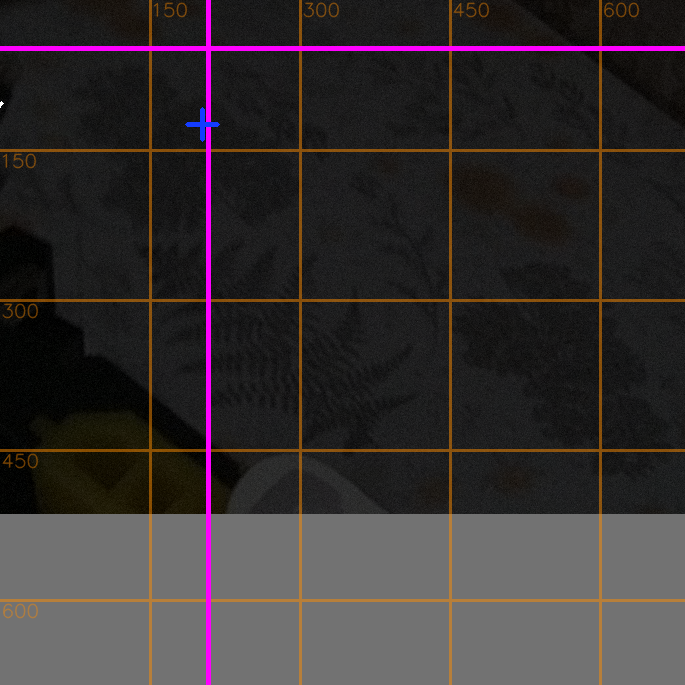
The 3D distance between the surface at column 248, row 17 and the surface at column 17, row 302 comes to 48.8 centimetres.
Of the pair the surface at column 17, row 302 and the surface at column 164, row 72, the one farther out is the surface at column 164, row 72.
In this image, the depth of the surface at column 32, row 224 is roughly 51.9 centimetres.
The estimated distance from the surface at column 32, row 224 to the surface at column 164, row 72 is 14.6 centimetres.
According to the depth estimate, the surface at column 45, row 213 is 52.5 centimetres from the camera.
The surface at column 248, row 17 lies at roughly 67.1 centimetres from the camera.
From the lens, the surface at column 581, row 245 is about 55.4 centimetres away.
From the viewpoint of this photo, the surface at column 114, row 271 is 50.4 centimetres away.
